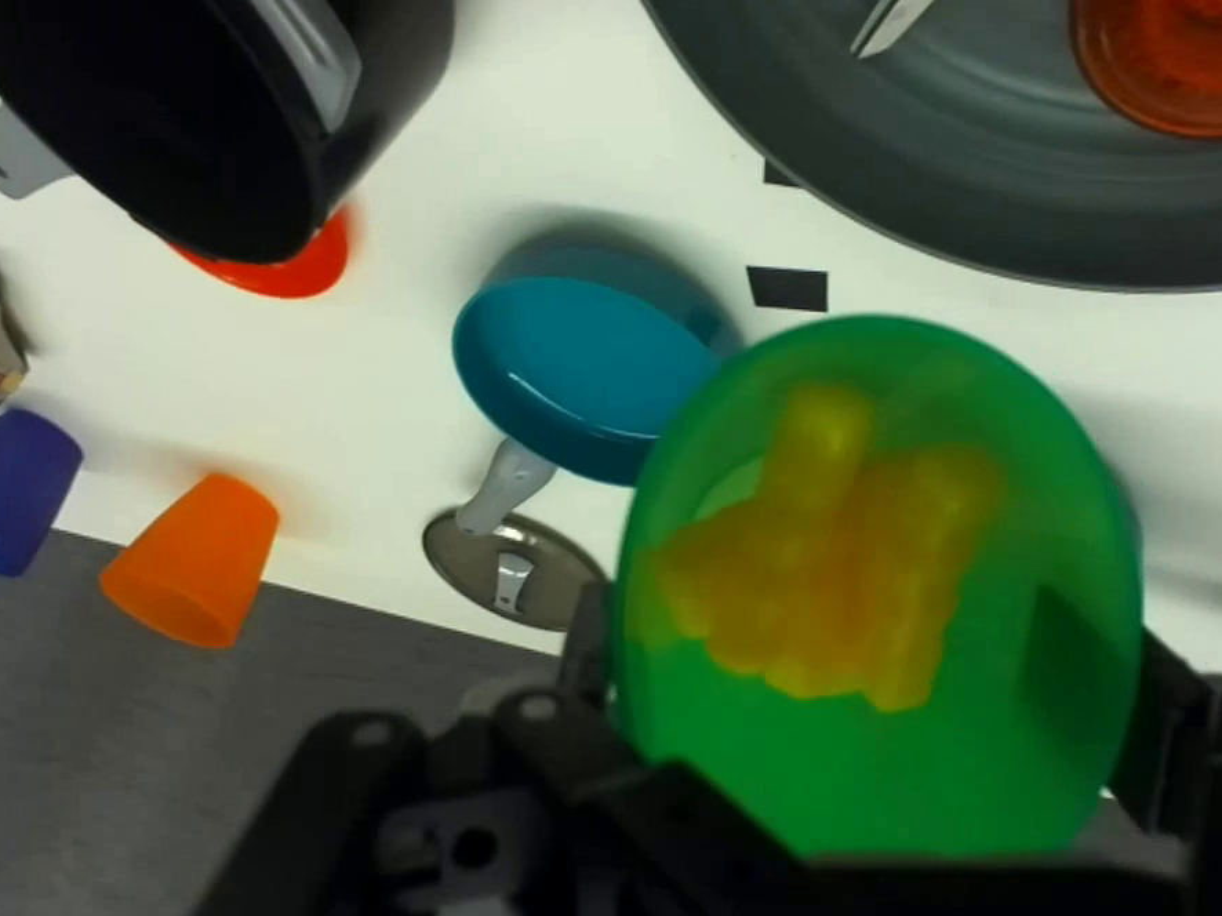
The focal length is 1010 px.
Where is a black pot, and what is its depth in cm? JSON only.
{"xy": [219, 108], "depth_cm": 30.4}
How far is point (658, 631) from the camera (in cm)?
14.7
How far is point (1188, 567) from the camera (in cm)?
40.6
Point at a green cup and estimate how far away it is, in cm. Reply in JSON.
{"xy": [1028, 715], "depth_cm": 15.1}
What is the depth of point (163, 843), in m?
1.104
